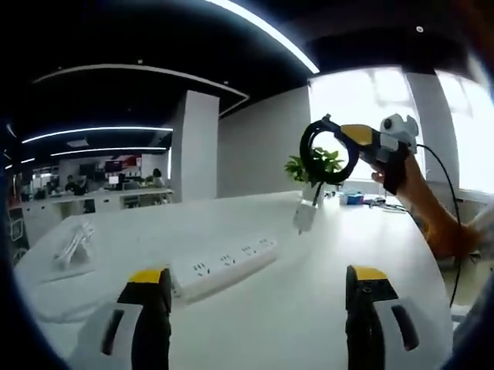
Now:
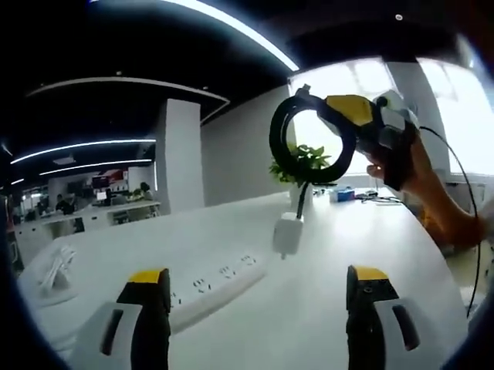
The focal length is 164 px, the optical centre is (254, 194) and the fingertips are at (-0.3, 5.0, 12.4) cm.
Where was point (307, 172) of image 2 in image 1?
[322, 173]
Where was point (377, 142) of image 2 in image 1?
[375, 157]
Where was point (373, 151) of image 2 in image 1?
[375, 161]
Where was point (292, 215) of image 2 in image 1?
[309, 203]
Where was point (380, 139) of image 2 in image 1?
[378, 155]
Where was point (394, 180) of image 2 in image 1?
[392, 187]
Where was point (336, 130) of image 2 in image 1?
[345, 146]
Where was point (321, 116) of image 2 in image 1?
[336, 136]
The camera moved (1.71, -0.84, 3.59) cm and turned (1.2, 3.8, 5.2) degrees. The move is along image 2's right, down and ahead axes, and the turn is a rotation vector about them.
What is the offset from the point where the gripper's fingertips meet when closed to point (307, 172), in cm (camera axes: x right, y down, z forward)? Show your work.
Same point in image 1: (322, 173)
Lens distortion: small
Corrected for the turn = (322, 173) rotated by (-1.2, -3.8, -5.2) degrees = (307, 172)
Parallax in x = 307 - 307 = 0 px, too small to triangulate
Depth by eye ≈ 17.2 cm
Right of the camera ≈ 5.8 cm
Down from the camera ≈ -2.4 cm
Offset = (right, down, depth) - fingertips = (5.8, -2.4, 17.2) - (-0.3, 5.0, 12.4) = (6.1, -7.4, 4.8) cm
Between the fingers? no
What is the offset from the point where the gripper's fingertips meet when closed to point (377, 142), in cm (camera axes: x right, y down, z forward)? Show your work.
Same point in image 1: (375, 157)
Lens distortion: too large to triangulate
Depth by eye ≈ 13.9 cm
Right of the camera ≈ 13.9 cm
Down from the camera ≈ -5.8 cm
Offset = (right, down, depth) - fingertips = (13.9, -5.8, 13.9) - (-0.3, 5.0, 12.4) = (14.2, -10.8, 1.5) cm
Between the fingers? no
